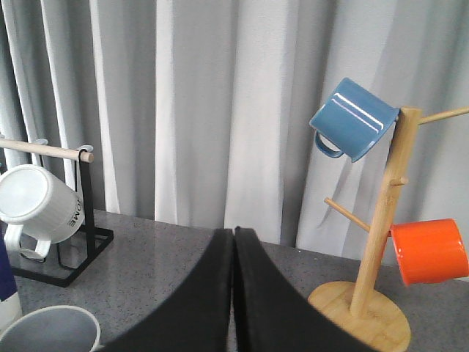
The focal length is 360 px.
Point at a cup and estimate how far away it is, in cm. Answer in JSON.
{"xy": [354, 117], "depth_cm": 37.2}
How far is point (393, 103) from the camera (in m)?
0.521
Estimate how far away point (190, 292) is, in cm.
8.0
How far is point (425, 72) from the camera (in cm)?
52.0
